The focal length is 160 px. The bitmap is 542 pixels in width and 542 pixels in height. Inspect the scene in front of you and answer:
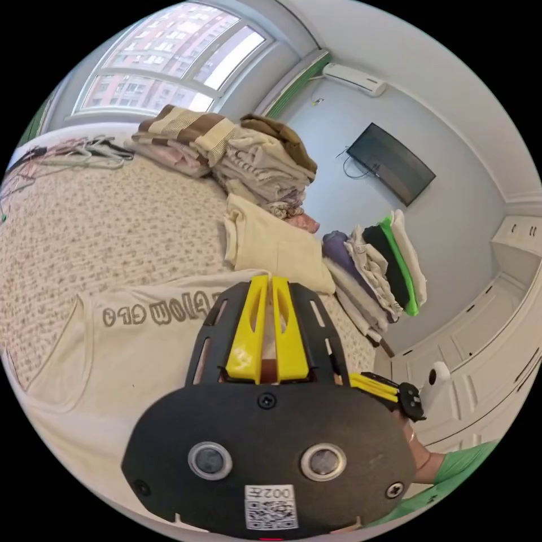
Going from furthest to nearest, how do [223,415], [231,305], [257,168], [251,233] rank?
[257,168] > [251,233] > [231,305] > [223,415]

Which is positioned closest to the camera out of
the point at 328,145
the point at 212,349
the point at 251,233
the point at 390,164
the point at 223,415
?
the point at 223,415

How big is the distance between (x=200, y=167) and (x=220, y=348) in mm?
629

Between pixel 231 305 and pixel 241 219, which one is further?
pixel 241 219

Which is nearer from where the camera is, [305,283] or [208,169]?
[305,283]

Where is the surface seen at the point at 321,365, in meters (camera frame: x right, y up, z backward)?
(0.021, -0.039, -0.063)

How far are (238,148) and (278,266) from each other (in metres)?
0.42

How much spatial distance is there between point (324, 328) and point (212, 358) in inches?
2.29

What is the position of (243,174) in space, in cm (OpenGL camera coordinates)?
(-10.0, 32.9, -44.9)

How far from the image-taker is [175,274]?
10.05 inches

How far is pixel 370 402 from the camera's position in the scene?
0.139 feet

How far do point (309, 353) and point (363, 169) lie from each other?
229.4 centimetres

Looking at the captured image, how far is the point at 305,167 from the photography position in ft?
1.53

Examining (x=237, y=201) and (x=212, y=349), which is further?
(x=237, y=201)

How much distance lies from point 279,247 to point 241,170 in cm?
31.5

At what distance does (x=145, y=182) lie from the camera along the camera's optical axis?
0.33m

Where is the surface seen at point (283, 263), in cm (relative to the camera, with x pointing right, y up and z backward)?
(1.9, 2.7, -34.4)

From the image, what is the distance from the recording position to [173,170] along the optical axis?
0.44 metres

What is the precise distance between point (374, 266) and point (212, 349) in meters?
0.55

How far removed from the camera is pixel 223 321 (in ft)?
0.27

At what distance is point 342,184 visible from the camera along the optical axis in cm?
174.1

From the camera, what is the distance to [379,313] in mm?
510

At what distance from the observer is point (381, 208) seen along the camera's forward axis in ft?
5.12
